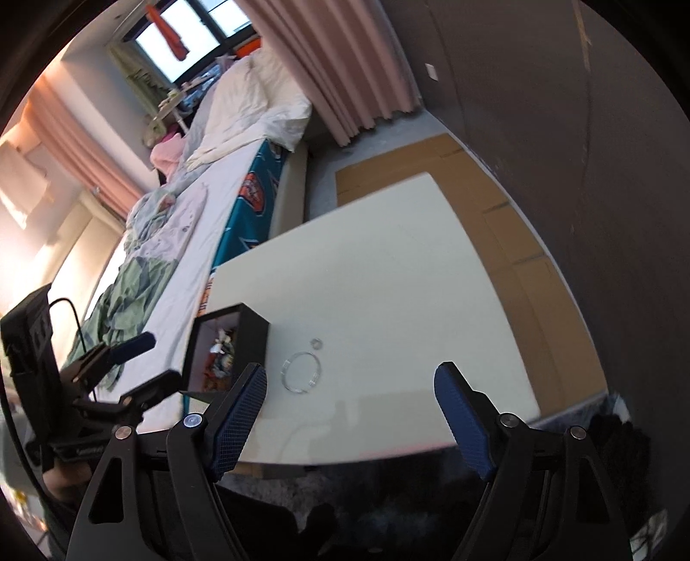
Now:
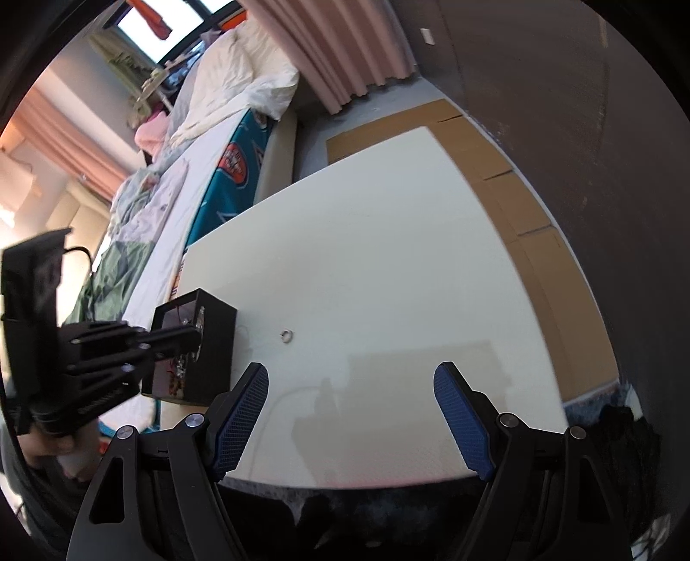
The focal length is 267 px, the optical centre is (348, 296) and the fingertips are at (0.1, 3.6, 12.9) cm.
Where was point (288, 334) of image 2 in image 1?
[318, 342]
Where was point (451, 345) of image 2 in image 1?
[449, 354]
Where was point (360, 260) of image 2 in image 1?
[377, 287]
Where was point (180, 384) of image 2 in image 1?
[216, 384]
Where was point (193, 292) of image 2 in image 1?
[235, 306]
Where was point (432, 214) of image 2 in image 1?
[434, 252]
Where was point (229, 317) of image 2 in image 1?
[262, 329]
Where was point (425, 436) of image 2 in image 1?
[428, 430]
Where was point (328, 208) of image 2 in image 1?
[350, 244]
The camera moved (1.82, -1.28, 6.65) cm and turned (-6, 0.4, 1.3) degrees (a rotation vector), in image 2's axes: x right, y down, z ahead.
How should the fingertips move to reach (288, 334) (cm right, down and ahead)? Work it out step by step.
In image 1: (318, 342)
Lens distortion: small
With the camera's turn undone = (318, 342) rotated by (6, -0.4, -1.3) degrees = (317, 314)
Disparity in x = 317 - 288 = 29 px
Pixels from centre = 317 - 348 = -31 px
Depth = (focal length × move right - pixels from centre × move ahead) / disparity = (267 × 1.82 - (-31) × 6.65) / 29 = (485.94 - (-206.15)) / 29 = 692.09 / 29 = 23.9 cm
Right of the camera = (x - centre x) × depth / focal length = (288 - 348) × 23.9 / 267 = -5.4 cm
Down from the camera = (y - centre y) × depth / focal length = (334 - 296) × 23.9 / 267 = 3.4 cm
From the fingertips = (right, down, depth) - fingertips = (-5.4, 3.4, 23.9) - (0.1, 3.6, 12.9) = (-5.5, -0.2, 11.0) cm
Between the fingers? no
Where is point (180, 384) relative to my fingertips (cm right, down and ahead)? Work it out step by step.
In image 1: (216, 384)
Lens distortion: too large to triangulate
Depth by eye ≈ 24.9 cm
Right of the camera ≈ -19.2 cm
Down from the camera ≈ 10.0 cm
From the fingertips = (right, down, depth) - fingertips = (-19.2, 10.0, 24.9) - (0.1, 3.6, 12.9) = (-19.3, 6.4, 12.0) cm
Between the fingers? no
